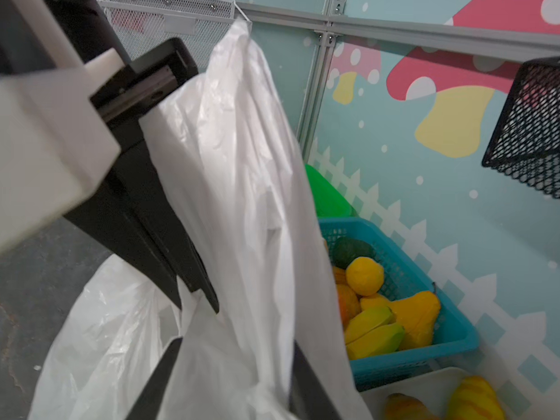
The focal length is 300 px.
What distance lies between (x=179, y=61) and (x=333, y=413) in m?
0.12

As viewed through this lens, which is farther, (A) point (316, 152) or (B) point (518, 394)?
(A) point (316, 152)

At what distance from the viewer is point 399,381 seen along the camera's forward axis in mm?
469

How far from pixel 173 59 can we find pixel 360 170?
61.6 cm

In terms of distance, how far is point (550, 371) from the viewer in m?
0.43

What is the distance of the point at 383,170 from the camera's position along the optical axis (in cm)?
63.3

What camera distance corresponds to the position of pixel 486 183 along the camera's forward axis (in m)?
0.47

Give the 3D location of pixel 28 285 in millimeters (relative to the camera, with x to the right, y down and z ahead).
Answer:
(-416, 117, 452)

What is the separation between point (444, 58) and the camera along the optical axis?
1.662ft

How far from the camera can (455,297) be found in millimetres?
525

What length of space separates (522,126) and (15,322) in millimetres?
633

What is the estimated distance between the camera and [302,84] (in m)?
0.77

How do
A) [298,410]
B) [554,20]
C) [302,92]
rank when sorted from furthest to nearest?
[302,92]
[554,20]
[298,410]

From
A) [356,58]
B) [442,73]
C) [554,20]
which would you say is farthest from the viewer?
[356,58]

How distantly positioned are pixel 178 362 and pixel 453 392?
50.2 centimetres

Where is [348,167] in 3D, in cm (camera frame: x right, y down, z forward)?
(15.0, -9.4, 72.3)

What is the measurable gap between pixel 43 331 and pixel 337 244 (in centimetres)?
49.0

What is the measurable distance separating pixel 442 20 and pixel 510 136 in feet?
1.06

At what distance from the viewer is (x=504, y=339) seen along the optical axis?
1.542ft

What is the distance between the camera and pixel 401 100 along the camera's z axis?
0.58 m

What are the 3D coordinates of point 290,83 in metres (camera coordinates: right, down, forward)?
(0.023, -0.302, 0.758)

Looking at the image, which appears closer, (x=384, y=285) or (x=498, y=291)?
(x=498, y=291)

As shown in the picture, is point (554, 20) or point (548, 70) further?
point (554, 20)
